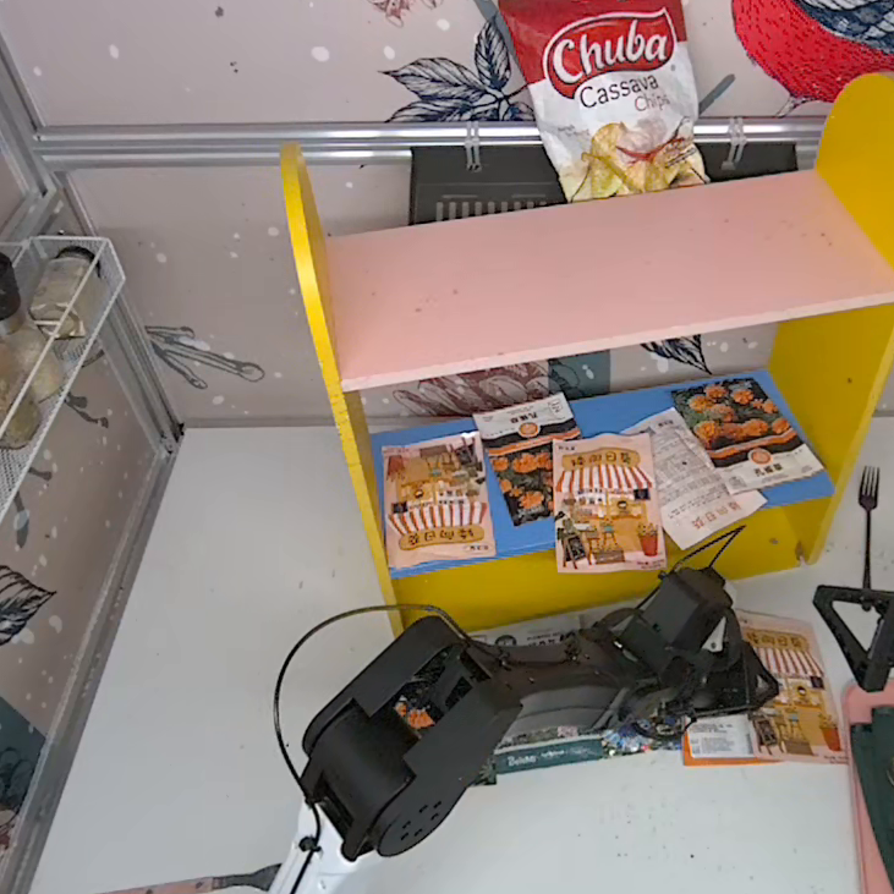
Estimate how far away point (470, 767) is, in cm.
55.0
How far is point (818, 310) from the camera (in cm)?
76.3
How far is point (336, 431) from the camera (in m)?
0.742
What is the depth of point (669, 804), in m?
0.896
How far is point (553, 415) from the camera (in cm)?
104.2
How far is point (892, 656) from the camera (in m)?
0.539
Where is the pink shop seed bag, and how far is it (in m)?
(608, 519), 0.941 m
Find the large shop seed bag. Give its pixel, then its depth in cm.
(439, 489), 96.3 cm
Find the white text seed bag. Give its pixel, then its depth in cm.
(696, 505), 94.7 cm
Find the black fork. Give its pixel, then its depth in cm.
(870, 478), 115.7 cm
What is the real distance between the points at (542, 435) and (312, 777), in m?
0.526
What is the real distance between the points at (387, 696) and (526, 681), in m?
0.096
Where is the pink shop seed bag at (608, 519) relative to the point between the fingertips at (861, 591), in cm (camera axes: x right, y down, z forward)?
-16.0, -4.3, 30.3
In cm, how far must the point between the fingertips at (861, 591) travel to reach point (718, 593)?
18.4
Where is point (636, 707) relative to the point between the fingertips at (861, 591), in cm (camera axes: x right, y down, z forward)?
-15.1, 10.9, 10.6
